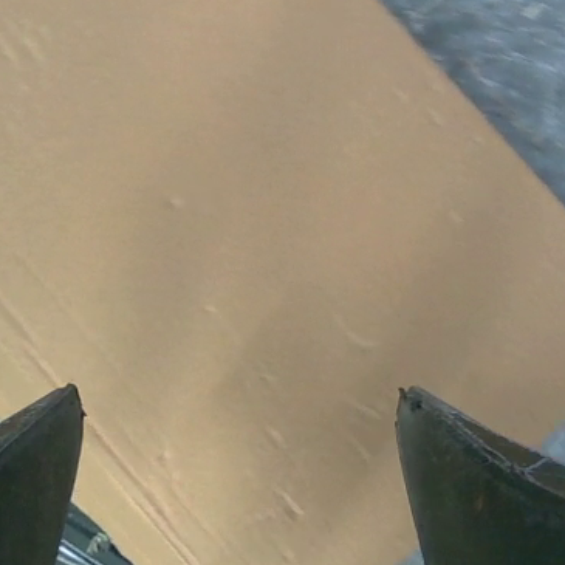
Input: how far forward along the tool axis is the cardboard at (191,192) relative to the finger tips
Output: Around 0.091 metres
Input: Looking at this frame, should the TCP go left to align with the cardboard?
Output: Yes
